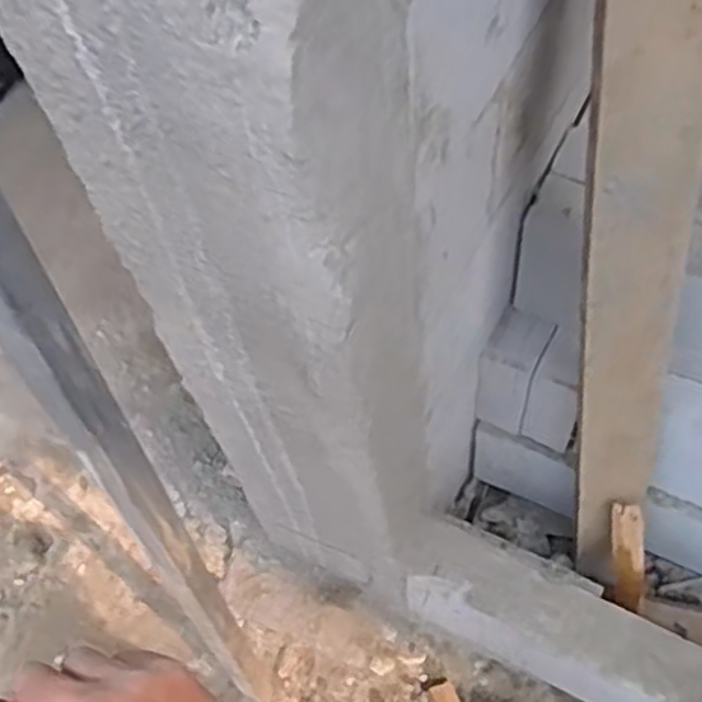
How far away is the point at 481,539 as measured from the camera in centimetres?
123.3

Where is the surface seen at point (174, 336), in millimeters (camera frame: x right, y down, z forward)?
(-174, -10, 873)

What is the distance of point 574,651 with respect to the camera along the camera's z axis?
3.729ft

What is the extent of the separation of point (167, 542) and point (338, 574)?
645 millimetres

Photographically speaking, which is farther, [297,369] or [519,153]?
[519,153]

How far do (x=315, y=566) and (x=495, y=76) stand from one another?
2.968ft

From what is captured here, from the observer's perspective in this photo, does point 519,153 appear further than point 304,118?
Yes

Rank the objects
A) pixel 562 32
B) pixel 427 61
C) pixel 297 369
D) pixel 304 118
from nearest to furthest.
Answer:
1. pixel 304 118
2. pixel 427 61
3. pixel 297 369
4. pixel 562 32

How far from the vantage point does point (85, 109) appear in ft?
2.007

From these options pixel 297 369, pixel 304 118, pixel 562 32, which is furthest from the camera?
pixel 562 32

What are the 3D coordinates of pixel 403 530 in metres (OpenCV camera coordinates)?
(0.074, 0.257, 1.191)

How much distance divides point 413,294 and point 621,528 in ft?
1.918

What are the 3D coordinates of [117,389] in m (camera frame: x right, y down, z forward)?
(-0.451, 0.083, 1.689)

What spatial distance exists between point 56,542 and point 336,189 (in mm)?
1202

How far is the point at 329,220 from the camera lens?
587 millimetres

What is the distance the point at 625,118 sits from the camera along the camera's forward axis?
722mm

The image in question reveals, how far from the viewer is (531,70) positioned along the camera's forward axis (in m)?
0.852

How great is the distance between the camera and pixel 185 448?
5.209ft

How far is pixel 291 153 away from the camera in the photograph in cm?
52.9

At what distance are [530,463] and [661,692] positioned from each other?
19.28 inches

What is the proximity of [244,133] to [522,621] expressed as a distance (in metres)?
0.871

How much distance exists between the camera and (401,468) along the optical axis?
3.442 ft
